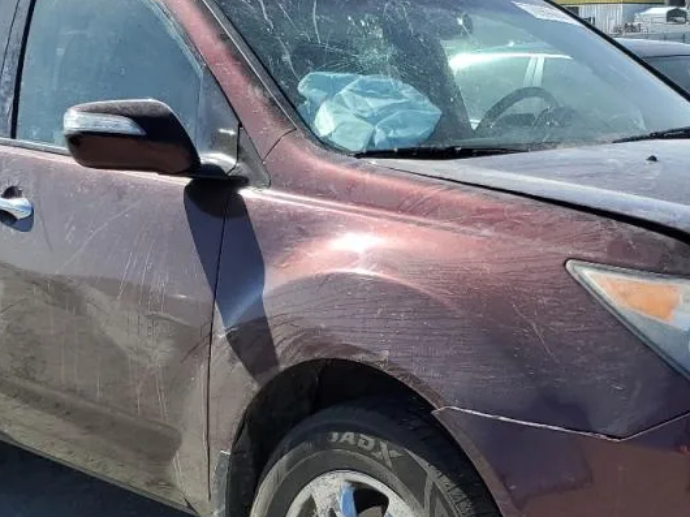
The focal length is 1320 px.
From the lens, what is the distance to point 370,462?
2.56m

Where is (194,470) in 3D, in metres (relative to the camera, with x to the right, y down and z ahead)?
(-0.35, 0.49, 3.09)

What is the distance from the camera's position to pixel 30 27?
152 inches

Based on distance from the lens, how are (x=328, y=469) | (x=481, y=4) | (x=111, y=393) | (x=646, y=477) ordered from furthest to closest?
(x=481, y=4) > (x=111, y=393) > (x=328, y=469) > (x=646, y=477)

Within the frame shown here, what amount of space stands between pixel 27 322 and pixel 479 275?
156cm

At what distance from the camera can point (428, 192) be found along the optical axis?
2671 millimetres

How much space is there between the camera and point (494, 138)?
10.4 feet

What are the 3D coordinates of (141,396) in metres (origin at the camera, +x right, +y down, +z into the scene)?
(-0.48, 0.33, 3.19)

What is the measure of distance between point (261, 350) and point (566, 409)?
2.57ft

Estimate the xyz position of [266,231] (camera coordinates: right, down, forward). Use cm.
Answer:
(-17, -6, 290)

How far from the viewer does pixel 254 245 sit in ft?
9.55

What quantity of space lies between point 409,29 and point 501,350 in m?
1.41

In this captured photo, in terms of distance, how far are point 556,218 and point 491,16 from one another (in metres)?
1.53

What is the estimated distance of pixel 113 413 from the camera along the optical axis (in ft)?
10.8

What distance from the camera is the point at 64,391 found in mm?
3465

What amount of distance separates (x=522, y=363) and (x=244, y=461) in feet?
2.80

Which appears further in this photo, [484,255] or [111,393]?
[111,393]

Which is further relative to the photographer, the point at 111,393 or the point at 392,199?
the point at 111,393

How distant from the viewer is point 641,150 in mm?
3152

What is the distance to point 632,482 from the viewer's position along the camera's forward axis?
2217mm

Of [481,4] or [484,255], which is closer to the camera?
[484,255]

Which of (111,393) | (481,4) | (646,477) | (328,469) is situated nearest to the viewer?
(646,477)

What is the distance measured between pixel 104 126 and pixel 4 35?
3.64 ft
